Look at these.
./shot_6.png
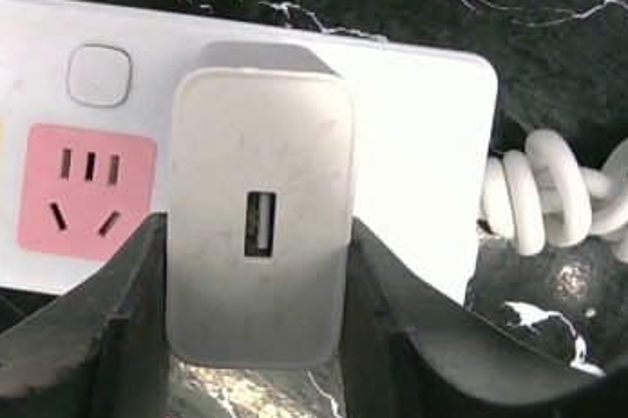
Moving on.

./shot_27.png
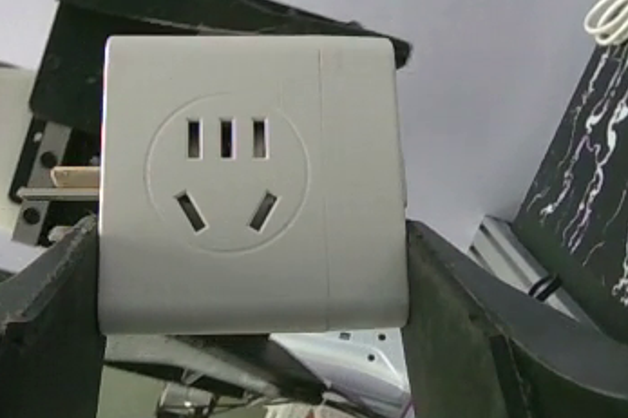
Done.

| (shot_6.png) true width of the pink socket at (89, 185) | 3 centimetres |
